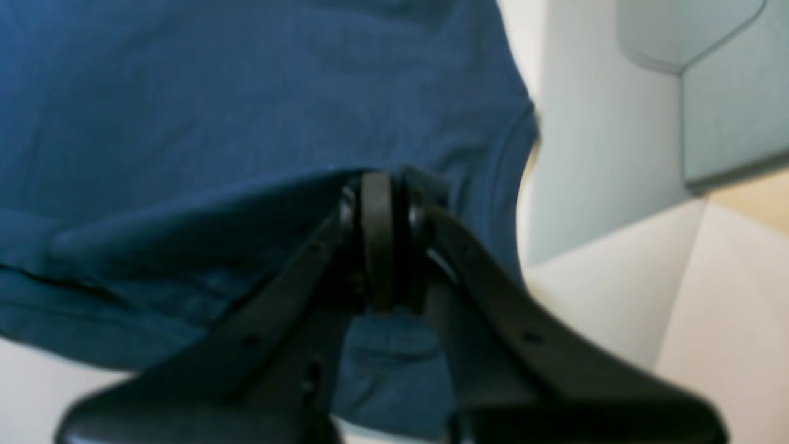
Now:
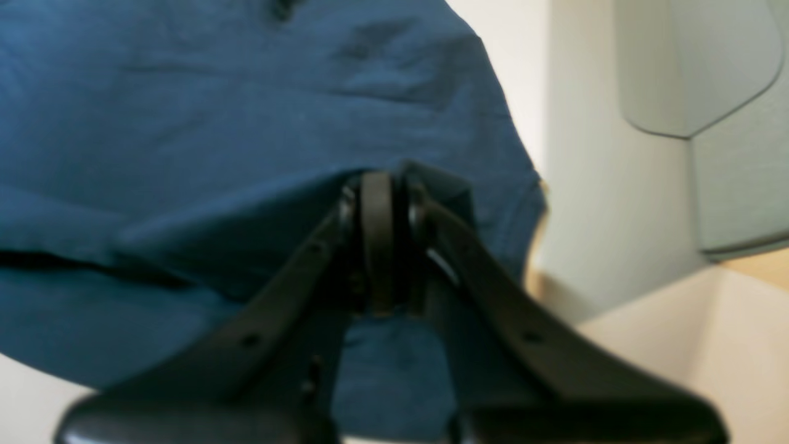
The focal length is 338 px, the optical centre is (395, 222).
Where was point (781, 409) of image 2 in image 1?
[745, 331]
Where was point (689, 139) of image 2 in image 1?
[681, 74]
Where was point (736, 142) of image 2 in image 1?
[729, 71]
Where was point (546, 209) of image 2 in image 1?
[538, 139]
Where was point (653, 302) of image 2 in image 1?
[635, 231]
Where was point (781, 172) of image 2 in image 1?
[770, 98]
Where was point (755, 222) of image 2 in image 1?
[740, 150]
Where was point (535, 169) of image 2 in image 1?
[529, 95]
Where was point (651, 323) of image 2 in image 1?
[632, 250]
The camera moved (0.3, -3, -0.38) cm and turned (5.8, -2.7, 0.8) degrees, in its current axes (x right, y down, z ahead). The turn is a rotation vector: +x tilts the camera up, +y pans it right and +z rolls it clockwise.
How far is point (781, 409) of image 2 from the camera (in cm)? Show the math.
Match in image 1: (745, 331)
Lens distortion: too large to triangulate
Depth by eye ≈ 24.1 cm
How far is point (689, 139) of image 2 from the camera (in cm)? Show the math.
Match in image 1: (681, 74)
Lens distortion: small
Corrected for the turn = (681, 74) rotated by (-5.8, 2.7, -0.8) degrees = (695, 104)
Parallax in y = 104 − 139 = -35 px
Pixels from centre = 104 − 222 = -118 px
Depth = (focal length × move down − pixels from centre × move ahead) / parallax = (338 × (-3) − (-118) × (-0.38)) / (-35) = (-1014 − 44.84) / (-35) = -1058.84 / (-35) = 30.3 cm
